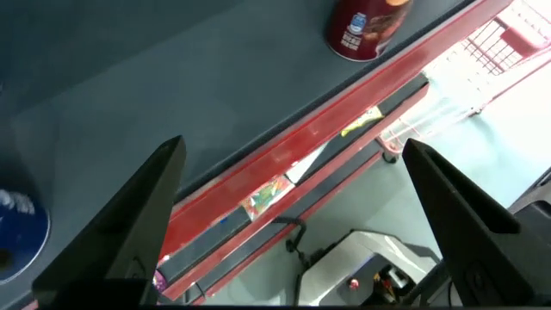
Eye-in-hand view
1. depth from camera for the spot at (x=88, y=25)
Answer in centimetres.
27 centimetres
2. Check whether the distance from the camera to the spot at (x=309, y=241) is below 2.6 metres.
yes
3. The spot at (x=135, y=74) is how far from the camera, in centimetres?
26 centimetres
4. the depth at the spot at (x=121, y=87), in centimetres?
25 centimetres
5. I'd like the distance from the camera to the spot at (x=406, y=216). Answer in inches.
48 inches
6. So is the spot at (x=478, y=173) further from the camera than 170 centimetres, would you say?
no
